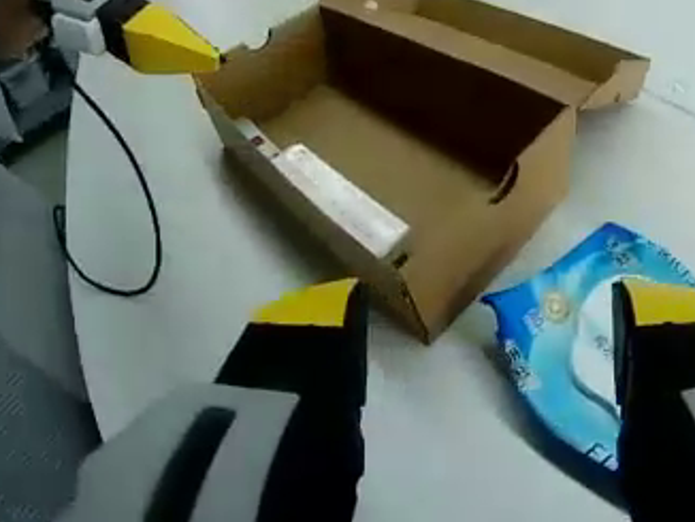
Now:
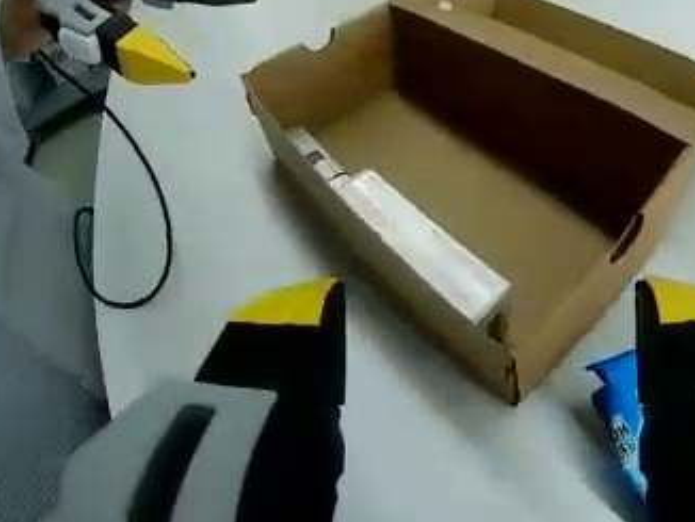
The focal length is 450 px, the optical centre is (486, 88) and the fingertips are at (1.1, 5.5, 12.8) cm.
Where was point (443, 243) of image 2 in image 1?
[359, 200]
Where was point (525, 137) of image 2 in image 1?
[437, 114]
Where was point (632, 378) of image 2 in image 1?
[519, 309]
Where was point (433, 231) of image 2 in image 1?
[352, 190]
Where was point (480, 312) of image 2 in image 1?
[384, 250]
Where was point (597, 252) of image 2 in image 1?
[481, 196]
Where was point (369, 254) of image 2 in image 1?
[302, 216]
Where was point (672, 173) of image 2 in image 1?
[550, 130]
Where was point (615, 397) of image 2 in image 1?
[505, 324]
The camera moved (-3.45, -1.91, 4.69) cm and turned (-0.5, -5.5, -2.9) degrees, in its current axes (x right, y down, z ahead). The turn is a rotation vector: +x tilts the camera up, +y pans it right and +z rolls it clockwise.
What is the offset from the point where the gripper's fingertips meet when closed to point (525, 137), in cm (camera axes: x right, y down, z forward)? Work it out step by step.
In image 1: (437, 114)
Lens distortion: small
With the camera's turn undone = (437, 114) rotated by (0.5, 5.5, 2.9) degrees = (479, 109)
Parallax in x = 479 - 525 = -46 px
Pixels from centre = 479 - 486 = -7 px
Depth = (focal length × move right - pixels from centre × move ahead) / parallax = (450 × (-3.45) - (-7) × 4.69) / (-46) = (-1552.5 - (-32.83)) / (-46) = -1519.67 / (-46) = 33.0 cm
Right of the camera = (x - centre x) × depth / focal length = (525 - 486) × 33.0 / 450 = 2.9 cm
Down from the camera = (y - centre y) × depth / focal length = (137 - 88) × 33.0 / 450 = 3.6 cm
From the fingertips = (right, down, depth) - fingertips = (2.9, 3.6, 33.0) - (1.1, 5.5, 12.8) = (1.8, -1.9, 20.2) cm
Is that point where the fingertips would close? no
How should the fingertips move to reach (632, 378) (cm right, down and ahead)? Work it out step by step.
In image 1: (519, 309)
Lens distortion: too large to triangulate
Depth by eye ≈ 16.4 cm
Right of the camera ≈ 6.6 cm
Down from the camera ≈ 13.1 cm
From the fingertips = (right, down, depth) - fingertips = (6.6, 13.1, 16.4) - (1.1, 5.5, 12.8) = (5.5, 7.6, 3.6) cm
Is that point where the fingertips would close? no
